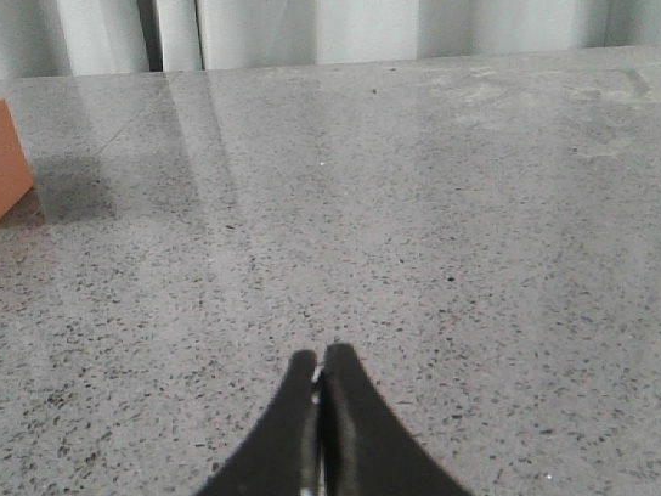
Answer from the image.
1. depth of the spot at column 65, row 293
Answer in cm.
28.3 cm.
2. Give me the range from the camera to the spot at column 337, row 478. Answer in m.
0.089 m.
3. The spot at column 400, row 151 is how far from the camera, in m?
0.412 m.
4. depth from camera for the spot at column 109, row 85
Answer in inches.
23.7 in.
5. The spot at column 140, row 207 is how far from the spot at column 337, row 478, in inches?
11.8 in.
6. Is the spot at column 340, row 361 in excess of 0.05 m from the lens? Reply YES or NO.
YES.
